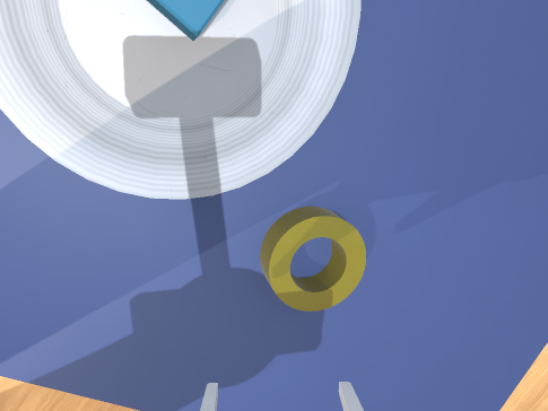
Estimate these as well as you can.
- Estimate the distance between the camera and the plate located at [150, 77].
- 19.3cm.
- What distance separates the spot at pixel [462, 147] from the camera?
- 25.4cm.
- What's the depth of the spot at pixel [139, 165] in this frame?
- 19.3cm.
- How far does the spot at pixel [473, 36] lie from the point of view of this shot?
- 23.7cm.
